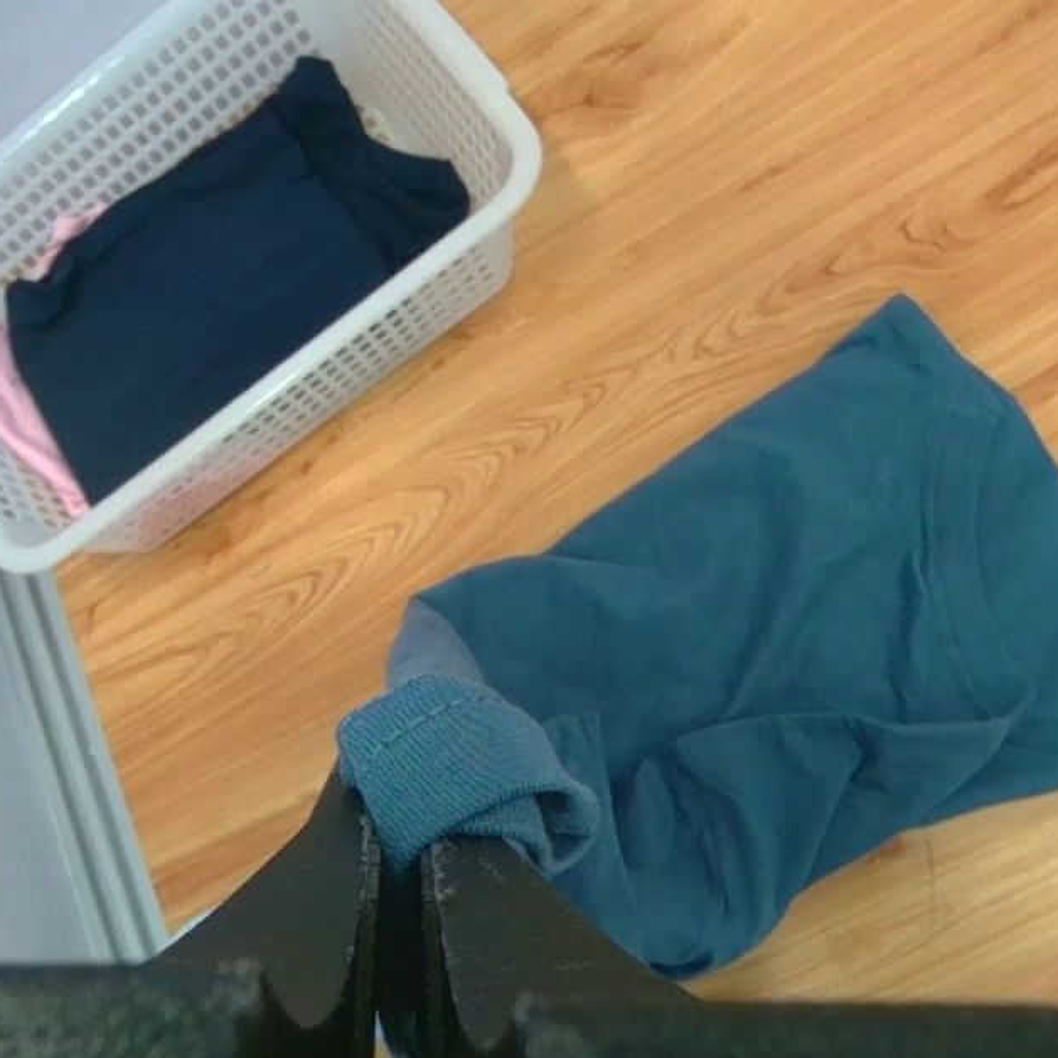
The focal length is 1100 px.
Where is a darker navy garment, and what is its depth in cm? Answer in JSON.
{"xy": [240, 250], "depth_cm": 64.2}
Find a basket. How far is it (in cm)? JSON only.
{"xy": [196, 64], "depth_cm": 64.3}
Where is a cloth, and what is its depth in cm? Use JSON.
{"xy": [833, 651], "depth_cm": 50.5}
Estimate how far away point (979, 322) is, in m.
0.521
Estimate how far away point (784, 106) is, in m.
0.585
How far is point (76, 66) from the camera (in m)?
0.660
